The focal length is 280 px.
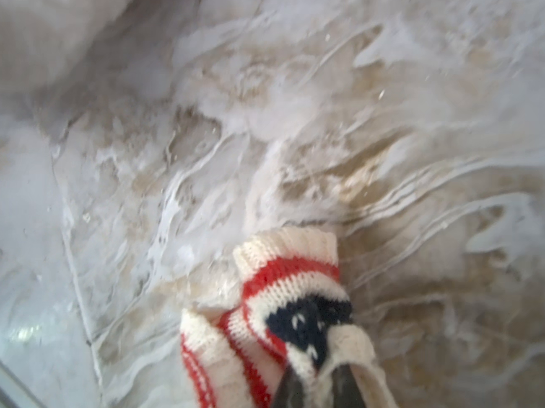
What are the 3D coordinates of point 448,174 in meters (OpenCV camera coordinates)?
(0.076, -0.012, 0.111)

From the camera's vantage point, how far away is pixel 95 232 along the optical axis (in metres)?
0.194

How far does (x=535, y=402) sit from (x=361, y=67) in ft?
0.489

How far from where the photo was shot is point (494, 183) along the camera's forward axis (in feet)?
0.338

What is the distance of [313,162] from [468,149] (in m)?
0.069

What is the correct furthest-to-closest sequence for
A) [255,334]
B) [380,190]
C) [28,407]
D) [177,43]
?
[28,407]
[177,43]
[380,190]
[255,334]

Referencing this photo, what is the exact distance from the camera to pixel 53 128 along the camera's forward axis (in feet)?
0.722

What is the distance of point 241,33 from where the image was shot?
0.163m

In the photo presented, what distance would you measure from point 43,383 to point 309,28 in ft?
0.835

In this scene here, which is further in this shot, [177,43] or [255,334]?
[177,43]

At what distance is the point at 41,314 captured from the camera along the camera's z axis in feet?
0.681

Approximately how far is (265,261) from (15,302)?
213mm

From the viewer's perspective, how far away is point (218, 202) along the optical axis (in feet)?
0.521

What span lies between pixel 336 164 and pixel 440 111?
51 millimetres

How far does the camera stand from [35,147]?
0.226m

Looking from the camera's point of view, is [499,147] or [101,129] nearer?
[499,147]

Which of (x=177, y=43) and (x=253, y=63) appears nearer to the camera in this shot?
(x=253, y=63)

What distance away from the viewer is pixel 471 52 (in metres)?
0.111

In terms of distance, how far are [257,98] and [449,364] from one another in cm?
14.7

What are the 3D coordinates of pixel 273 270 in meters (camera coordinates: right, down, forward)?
(0.001, 0.020, 0.093)

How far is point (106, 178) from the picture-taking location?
19.5 centimetres

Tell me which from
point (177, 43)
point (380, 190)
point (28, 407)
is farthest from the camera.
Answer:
point (28, 407)

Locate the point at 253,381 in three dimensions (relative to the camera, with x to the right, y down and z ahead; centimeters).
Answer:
(-0.6, 5.6, 9.7)
